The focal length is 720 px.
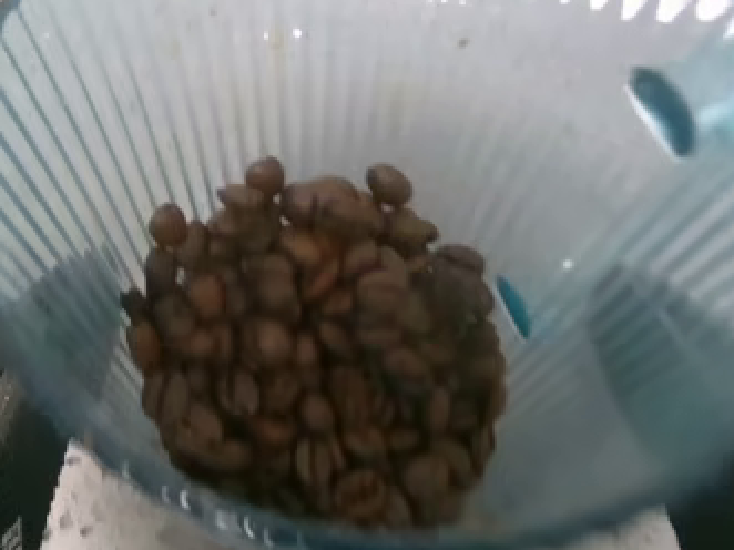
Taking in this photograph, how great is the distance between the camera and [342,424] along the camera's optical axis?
4.36 inches

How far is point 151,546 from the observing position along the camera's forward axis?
14.9 centimetres

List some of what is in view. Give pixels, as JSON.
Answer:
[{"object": "cup", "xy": [251, 98]}]

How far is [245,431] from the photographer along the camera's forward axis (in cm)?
10.8

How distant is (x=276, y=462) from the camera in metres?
0.108

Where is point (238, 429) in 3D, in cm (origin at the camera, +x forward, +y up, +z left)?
(10.8, -2.4, 2.0)

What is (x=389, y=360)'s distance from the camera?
11.5cm

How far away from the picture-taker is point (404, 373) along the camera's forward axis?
4.49 inches

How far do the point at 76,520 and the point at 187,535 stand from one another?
2.5 centimetres

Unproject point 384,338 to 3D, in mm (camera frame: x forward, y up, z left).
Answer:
(114, -10, -3)

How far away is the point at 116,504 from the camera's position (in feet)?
0.500

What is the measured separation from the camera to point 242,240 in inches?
4.69
